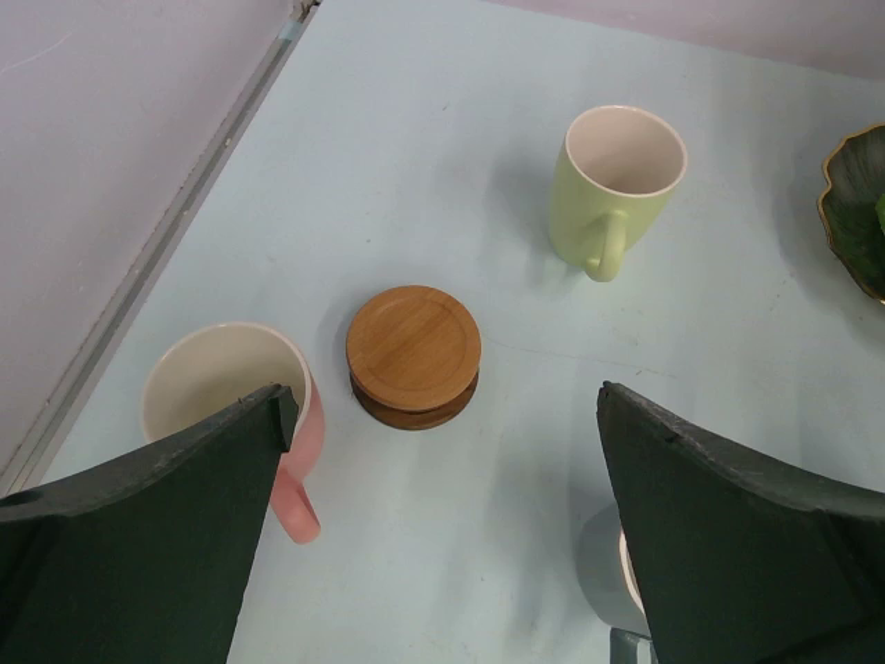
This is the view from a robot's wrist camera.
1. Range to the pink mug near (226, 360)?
29.5 cm
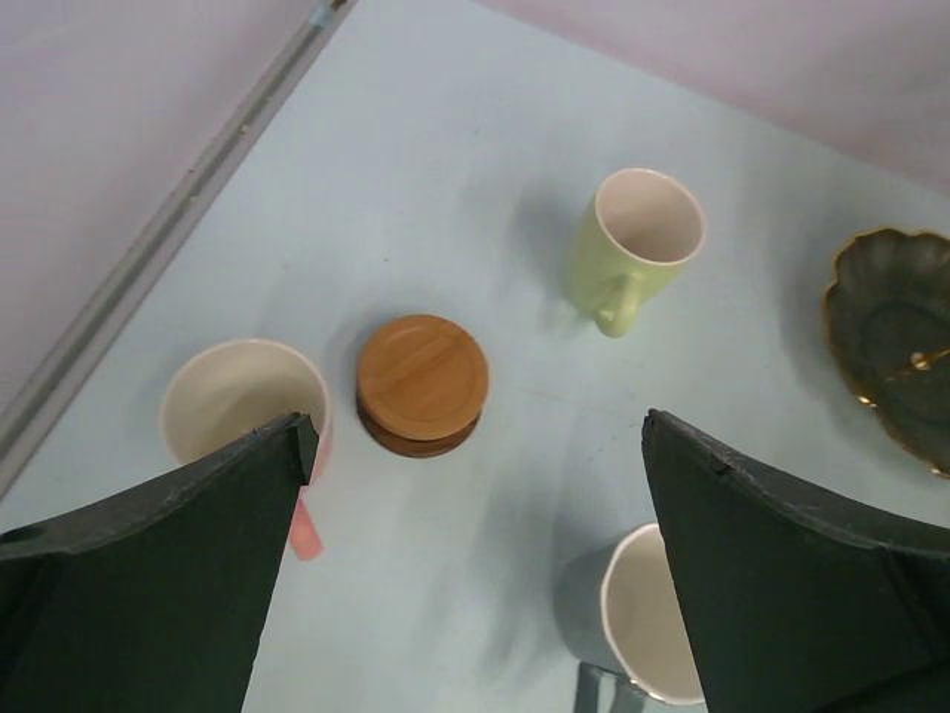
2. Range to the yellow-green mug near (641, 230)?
44.2 cm
